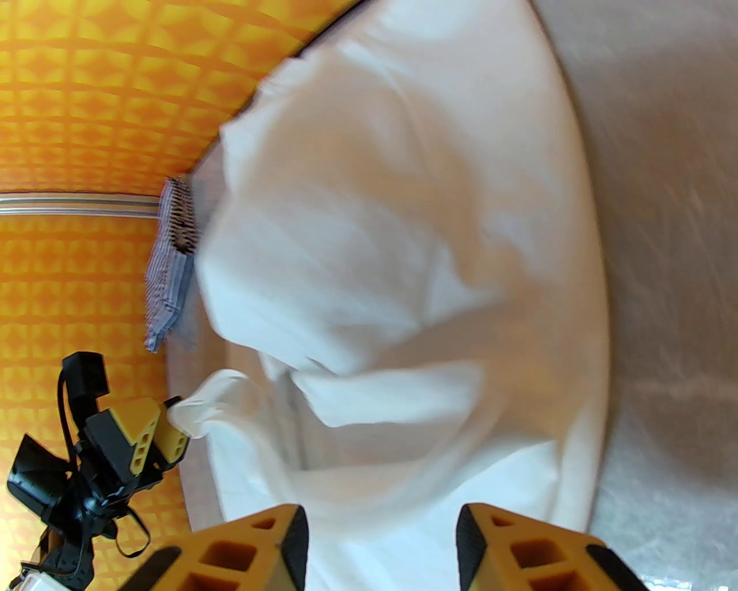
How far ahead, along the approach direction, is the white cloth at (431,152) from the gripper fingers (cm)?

10.2

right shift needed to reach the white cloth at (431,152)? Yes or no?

Yes.

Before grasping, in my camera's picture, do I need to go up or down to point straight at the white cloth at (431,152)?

up

